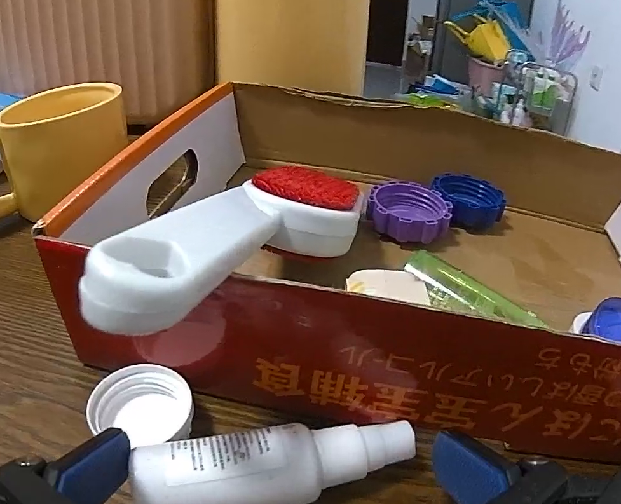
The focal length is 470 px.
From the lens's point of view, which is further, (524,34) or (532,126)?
(524,34)

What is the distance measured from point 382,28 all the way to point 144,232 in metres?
4.471

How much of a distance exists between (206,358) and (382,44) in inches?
175.47

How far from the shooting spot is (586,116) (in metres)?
1.516

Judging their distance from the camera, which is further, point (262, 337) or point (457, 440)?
point (262, 337)

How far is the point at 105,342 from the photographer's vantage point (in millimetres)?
177

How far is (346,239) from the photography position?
201 millimetres

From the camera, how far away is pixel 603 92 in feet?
4.527

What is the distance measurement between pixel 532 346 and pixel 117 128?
0.922 feet

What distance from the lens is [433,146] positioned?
0.333 meters

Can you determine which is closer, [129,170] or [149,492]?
[149,492]

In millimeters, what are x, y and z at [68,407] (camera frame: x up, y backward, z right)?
(-63, -173, -102)

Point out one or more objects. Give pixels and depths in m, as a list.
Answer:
- purple lid (406, 210): 0.289 m
- peach suitcase (75, 0): 0.357 m
- yellow mug (50, 149): 0.264 m
- green tube (470, 289): 0.201 m
- white cap (139, 403): 0.163 m
- red cardboard box (412, 368): 0.149 m

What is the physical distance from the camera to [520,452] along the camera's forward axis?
168 millimetres

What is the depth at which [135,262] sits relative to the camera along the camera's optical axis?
10.0cm

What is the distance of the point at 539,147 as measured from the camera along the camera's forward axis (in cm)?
31.4

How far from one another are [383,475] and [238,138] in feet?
0.881

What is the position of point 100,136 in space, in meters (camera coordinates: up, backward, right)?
(0.079, -0.283, -0.135)
